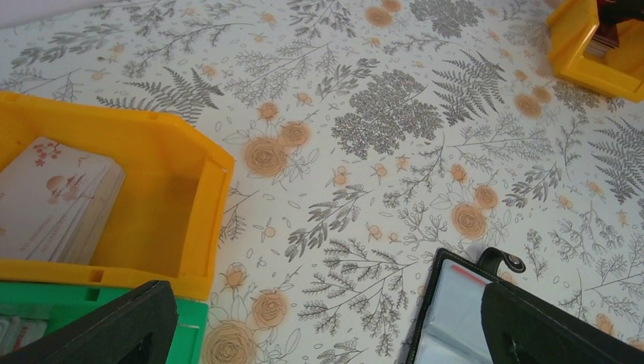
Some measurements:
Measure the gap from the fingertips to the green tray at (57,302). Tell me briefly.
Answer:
About 168 mm straight-line.
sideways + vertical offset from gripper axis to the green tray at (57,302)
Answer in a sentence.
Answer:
Go 145 mm to the left and 62 mm down.
